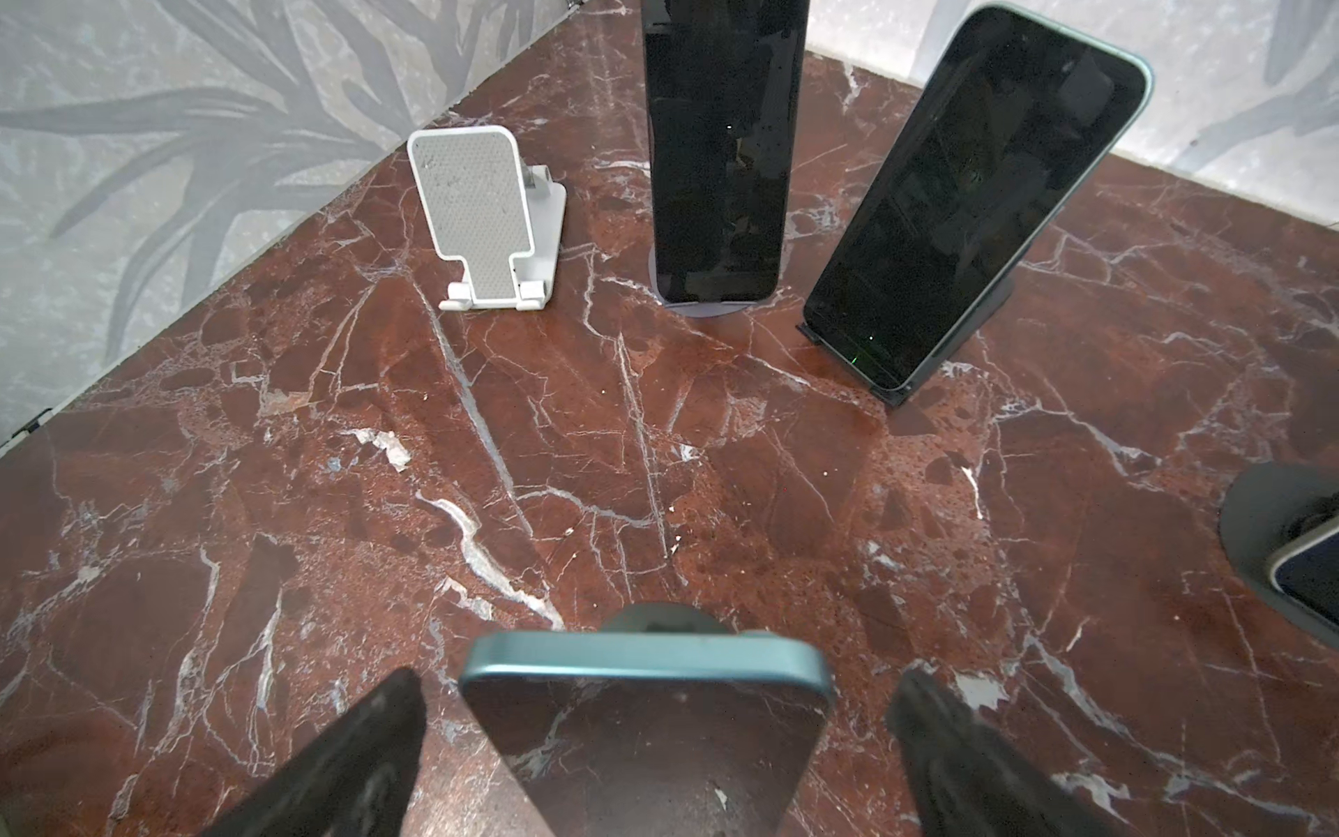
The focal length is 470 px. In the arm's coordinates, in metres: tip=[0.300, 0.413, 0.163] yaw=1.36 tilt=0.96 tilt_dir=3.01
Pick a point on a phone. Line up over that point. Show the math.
Phone: at (1029, 102)
Where the gripper would land: (646, 691)
Error right in the image ≈ 0.146 m
Error up in the image ≈ 0.185 m
Image right, in the arm's axes = (cos(yaw), sin(yaw)) = (cos(1.36), sin(1.36)) = (0.209, 0.978)
Image up, in the arm's axes = (-sin(yaw), cos(yaw)) = (-0.978, 0.209)
Move = error right * image right + error up * image up = 0.146 * (0.209, 0.978) + 0.185 * (-0.978, 0.209) = (-0.150, 0.181) m
New position = tip + move = (0.300, 0.413) + (-0.150, 0.181) = (0.150, 0.594) m
Distance to move = sqrt((-0.150)^2 + 0.181^2) = 0.235 m
Lined up before the move (within 0.02 m)? 0.235 >= 0.02, so no
